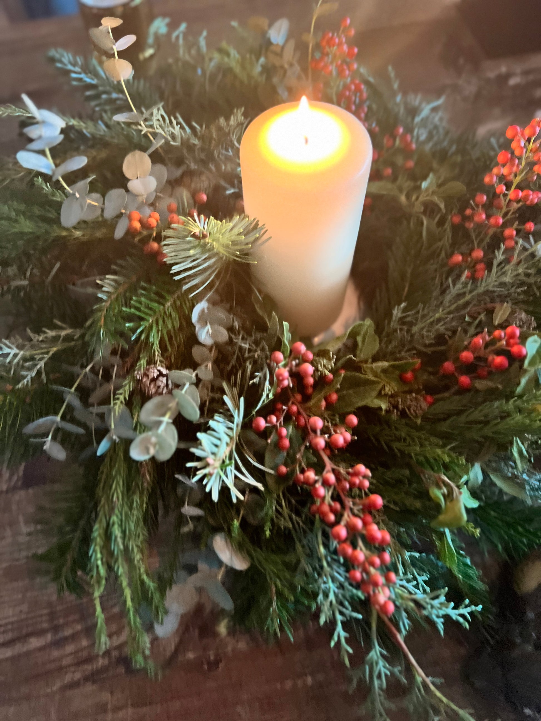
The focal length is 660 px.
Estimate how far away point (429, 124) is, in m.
0.52
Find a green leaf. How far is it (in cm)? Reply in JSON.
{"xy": [356, 391], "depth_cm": 37.2}
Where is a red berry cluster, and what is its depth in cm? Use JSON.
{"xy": [332, 480], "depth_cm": 32.6}
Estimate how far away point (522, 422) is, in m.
0.35
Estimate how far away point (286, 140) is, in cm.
37.7
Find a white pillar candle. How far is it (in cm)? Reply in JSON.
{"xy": [305, 206], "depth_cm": 36.3}
